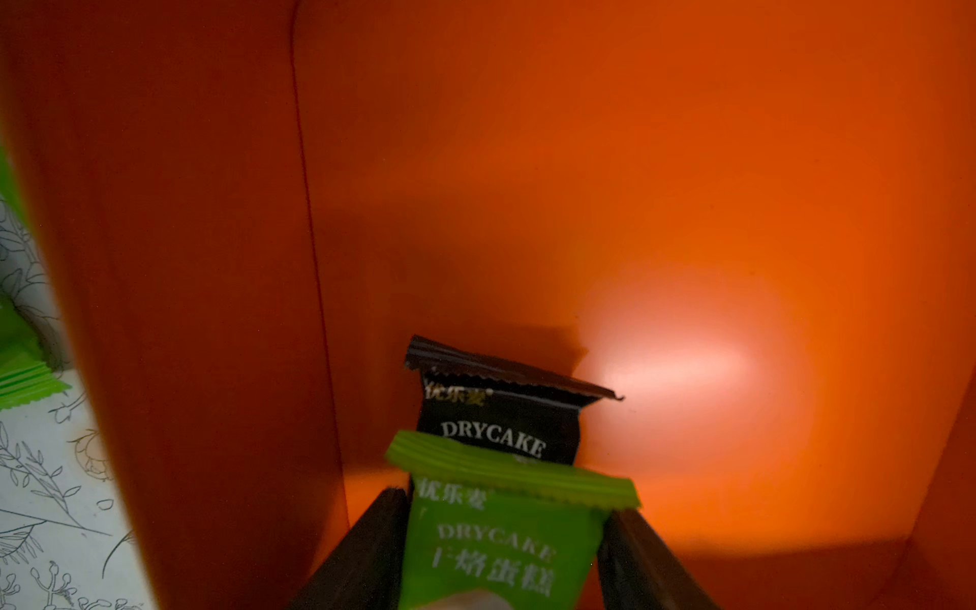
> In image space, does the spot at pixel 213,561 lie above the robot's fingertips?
no
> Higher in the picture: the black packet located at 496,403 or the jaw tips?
the black packet located at 496,403
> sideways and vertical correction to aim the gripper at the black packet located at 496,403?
0.1 centimeters to the right and 2.9 centimeters up
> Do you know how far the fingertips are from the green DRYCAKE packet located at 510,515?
approximately 2.3 centimeters
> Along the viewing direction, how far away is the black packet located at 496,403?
approximately 8.6 centimeters
